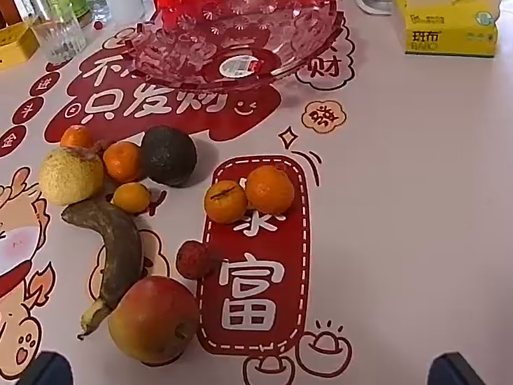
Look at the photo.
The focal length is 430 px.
Q: Turn the image a quarter turn anticlockwise: which of the avocado @ x=169, y=155 or the red apple @ x=152, y=323 is then nearer the right-hand edge?
(1) the red apple
(2) the avocado
A: 1
Q: Trimming the image from the bottom edge upward, which of the avocado @ x=169, y=155 or the red apple @ x=152, y=323 stays visible longer?
(1) the avocado
(2) the red apple
A: 1
